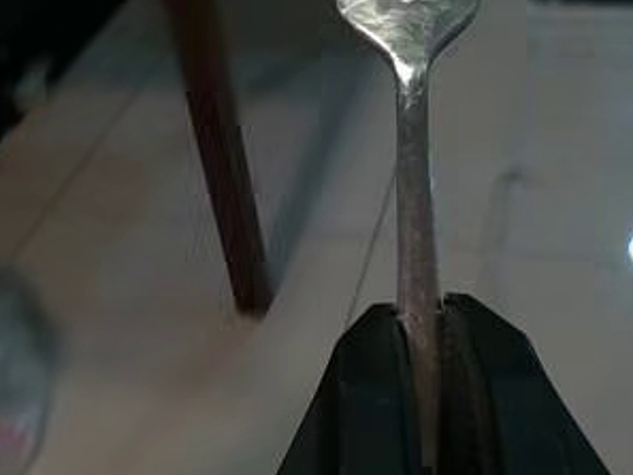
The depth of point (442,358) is 96 millimetres.
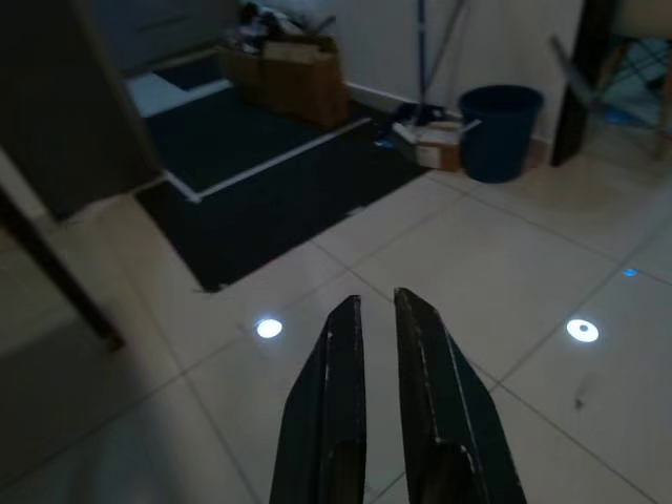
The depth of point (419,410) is 74 millimetres.
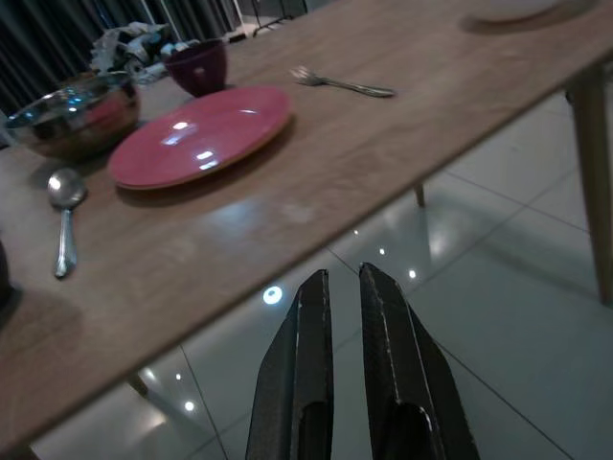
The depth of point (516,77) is 350 millimetres.
